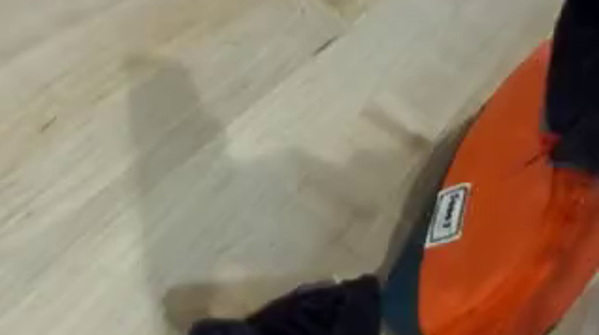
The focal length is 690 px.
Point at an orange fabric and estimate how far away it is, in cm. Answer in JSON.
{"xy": [507, 275], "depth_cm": 29.3}
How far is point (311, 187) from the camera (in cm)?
36.8
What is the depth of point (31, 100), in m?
0.32
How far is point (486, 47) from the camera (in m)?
0.50
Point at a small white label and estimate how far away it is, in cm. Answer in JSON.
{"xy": [445, 234], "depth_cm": 33.1}
